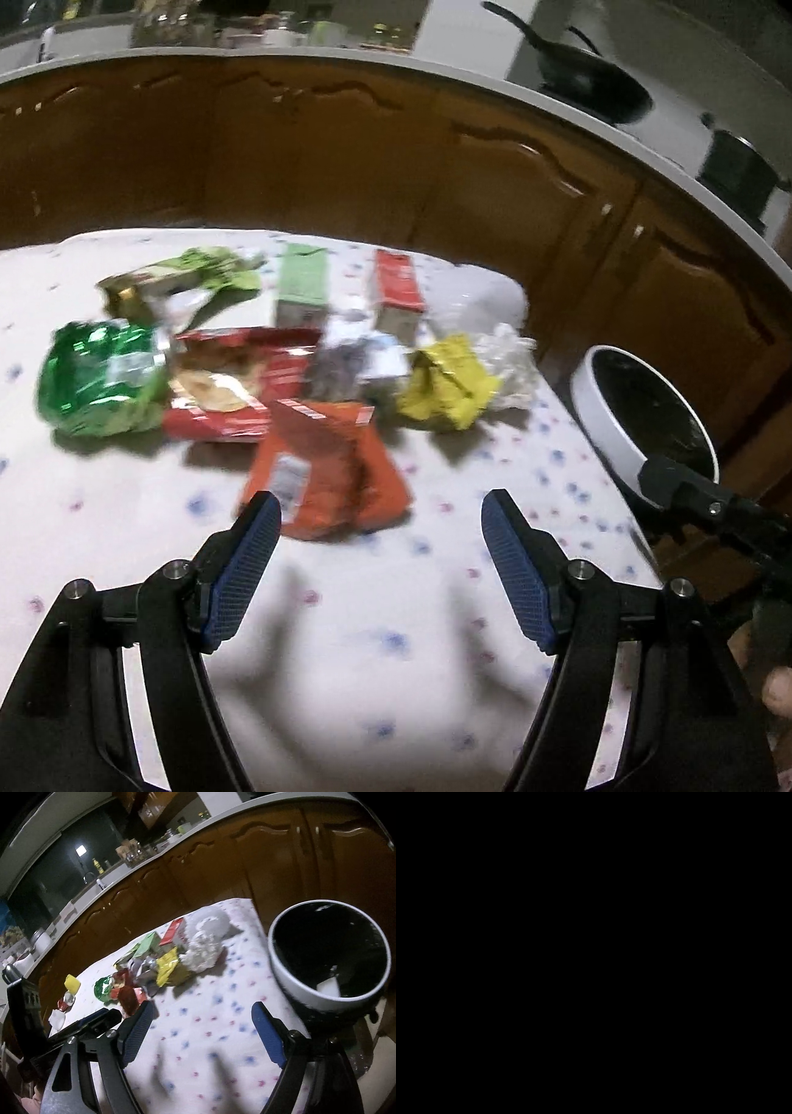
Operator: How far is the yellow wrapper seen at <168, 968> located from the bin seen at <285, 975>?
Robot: about 15.8 centimeters
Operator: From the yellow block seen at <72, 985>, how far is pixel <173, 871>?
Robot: about 130.1 centimeters
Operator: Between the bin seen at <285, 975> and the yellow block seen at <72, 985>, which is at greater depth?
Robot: the yellow block
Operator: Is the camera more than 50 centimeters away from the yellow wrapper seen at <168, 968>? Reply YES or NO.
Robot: NO
